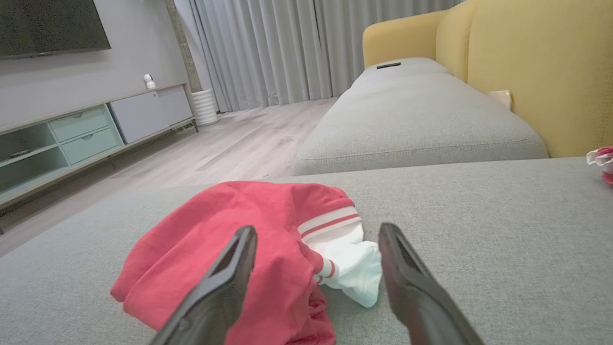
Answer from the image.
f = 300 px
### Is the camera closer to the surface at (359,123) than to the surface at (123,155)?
Yes.

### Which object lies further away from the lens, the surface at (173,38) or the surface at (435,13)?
The surface at (173,38) sits farther back.

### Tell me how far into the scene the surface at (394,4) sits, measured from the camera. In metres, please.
Maybe 3.46 m.

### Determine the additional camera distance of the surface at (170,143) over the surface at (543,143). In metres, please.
Just about 2.38 m.

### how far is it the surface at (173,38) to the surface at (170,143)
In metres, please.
Close to 1.39 m.

